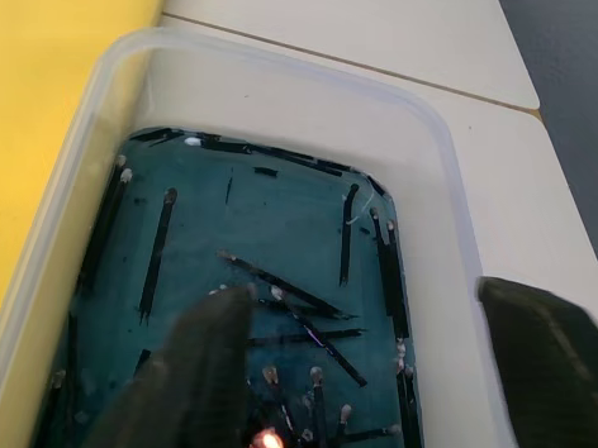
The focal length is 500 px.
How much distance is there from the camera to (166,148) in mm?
217

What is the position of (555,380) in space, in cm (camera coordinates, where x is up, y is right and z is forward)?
(-2.3, 3.8, 7.0)

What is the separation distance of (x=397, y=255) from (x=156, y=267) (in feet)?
0.351

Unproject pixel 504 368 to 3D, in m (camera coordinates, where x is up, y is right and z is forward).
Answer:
(-0.027, 0.038, 0.087)

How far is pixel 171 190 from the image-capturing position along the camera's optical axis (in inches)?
8.16

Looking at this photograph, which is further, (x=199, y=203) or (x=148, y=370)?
(x=199, y=203)

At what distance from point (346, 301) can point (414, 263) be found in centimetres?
5.2

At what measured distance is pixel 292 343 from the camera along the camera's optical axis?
0.189 meters

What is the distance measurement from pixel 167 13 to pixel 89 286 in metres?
0.188

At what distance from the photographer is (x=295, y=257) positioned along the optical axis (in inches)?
8.30

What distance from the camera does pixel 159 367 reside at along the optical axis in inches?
2.84

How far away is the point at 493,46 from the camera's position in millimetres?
441

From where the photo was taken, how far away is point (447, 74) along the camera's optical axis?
15.10 inches

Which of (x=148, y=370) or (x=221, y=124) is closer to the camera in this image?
(x=148, y=370)

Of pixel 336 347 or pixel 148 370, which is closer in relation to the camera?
pixel 148 370

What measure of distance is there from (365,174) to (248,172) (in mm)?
60

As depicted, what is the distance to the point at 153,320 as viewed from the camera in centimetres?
17.5

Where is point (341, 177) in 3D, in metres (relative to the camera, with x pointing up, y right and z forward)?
(0.023, 0.021, 0.243)

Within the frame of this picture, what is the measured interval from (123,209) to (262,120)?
8.8 cm

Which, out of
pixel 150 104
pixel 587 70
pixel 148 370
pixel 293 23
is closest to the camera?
pixel 148 370

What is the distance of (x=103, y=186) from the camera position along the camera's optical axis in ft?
0.647

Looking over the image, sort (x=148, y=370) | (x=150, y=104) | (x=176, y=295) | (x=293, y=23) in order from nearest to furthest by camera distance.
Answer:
(x=148, y=370), (x=176, y=295), (x=150, y=104), (x=293, y=23)

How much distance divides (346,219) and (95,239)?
0.353 feet
